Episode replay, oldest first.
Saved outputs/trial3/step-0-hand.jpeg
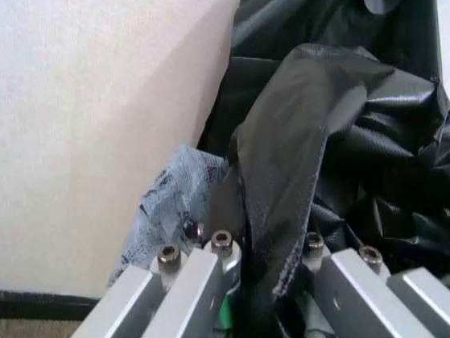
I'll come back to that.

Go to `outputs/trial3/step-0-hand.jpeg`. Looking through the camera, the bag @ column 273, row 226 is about 9.6 cm away.
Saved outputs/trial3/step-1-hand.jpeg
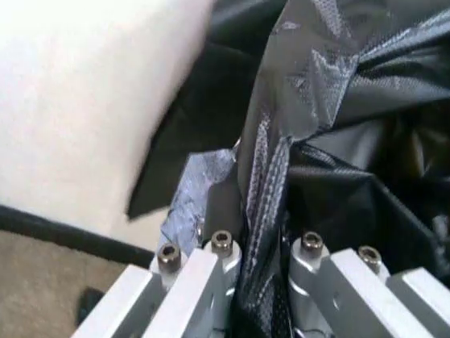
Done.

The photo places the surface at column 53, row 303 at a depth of 45.9 cm.
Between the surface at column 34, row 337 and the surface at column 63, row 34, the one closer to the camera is the surface at column 63, row 34.
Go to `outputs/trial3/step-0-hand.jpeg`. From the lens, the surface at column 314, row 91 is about 11.4 cm away.
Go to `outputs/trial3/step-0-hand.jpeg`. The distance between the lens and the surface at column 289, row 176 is 9.8 cm.
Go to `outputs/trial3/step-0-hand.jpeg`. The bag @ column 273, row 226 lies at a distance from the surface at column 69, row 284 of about 44.4 cm.
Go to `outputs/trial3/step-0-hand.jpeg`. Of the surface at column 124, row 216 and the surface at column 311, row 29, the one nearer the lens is the surface at column 311, row 29.
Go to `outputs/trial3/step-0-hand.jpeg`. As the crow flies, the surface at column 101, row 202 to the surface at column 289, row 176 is 31.8 cm.
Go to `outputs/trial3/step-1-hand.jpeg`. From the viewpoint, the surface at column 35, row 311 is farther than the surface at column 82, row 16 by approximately 16.0 cm.
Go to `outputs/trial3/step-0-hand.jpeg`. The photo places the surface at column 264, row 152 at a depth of 11.2 cm.
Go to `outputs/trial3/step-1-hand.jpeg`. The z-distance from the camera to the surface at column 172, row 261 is 8.8 cm.
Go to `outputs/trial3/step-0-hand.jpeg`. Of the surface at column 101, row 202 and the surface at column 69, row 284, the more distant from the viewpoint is the surface at column 69, row 284.
